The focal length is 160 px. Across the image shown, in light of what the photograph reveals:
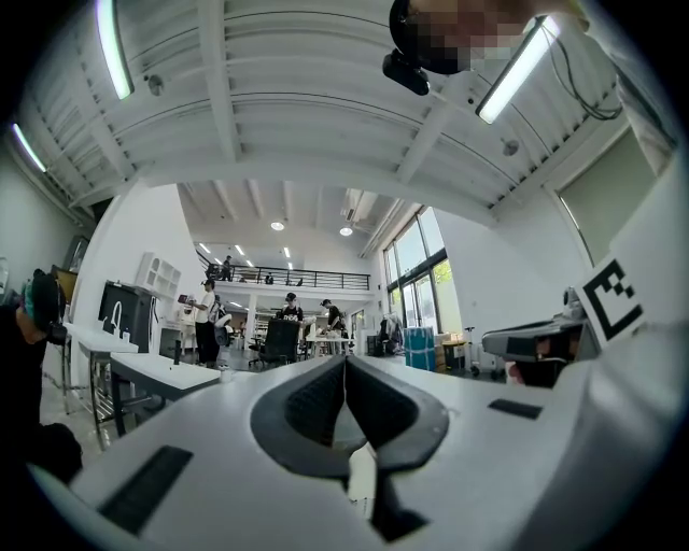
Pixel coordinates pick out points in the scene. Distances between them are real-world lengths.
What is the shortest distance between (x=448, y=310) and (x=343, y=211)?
4.848m

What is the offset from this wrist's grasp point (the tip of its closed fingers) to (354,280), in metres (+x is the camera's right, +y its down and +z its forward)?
(0.553, 0.176, 7.475)

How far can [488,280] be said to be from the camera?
2337 millimetres

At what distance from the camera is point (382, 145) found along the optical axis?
1.461 metres

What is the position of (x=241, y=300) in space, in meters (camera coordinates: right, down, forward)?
(-4.866, 1.223, 7.063)

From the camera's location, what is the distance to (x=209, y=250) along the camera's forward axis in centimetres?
659.6

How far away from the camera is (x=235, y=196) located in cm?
550.4

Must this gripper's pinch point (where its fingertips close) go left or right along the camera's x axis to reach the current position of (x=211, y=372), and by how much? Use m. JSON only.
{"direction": "left", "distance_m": 0.933}

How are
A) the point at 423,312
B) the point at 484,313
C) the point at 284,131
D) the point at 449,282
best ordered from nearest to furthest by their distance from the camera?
the point at 284,131 → the point at 484,313 → the point at 449,282 → the point at 423,312

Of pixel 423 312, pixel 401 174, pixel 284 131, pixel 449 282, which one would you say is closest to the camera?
pixel 284 131

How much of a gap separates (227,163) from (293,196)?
4.889 m

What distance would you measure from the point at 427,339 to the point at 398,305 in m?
3.172

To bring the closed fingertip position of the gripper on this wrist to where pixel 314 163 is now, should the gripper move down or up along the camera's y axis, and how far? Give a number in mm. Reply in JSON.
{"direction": "up", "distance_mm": 1273}

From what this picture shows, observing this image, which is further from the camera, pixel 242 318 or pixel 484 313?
pixel 242 318

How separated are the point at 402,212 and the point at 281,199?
15.506 feet

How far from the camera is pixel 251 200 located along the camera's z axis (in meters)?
5.880

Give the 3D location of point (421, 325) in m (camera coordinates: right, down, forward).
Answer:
(2.376, 1.516, 4.516)

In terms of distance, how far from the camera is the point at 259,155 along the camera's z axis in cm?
144.4

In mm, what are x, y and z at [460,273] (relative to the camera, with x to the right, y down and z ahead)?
(2444, -33, 2958)

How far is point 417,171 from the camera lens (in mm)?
1724

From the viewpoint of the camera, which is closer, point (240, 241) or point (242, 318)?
point (240, 241)

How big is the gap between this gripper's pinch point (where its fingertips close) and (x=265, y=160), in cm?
203.5

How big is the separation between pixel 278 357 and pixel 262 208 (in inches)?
255.72

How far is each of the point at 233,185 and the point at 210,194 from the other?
1109 millimetres

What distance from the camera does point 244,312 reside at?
25.036ft

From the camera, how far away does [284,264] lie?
7.213m

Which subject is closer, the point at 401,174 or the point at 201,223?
the point at 401,174
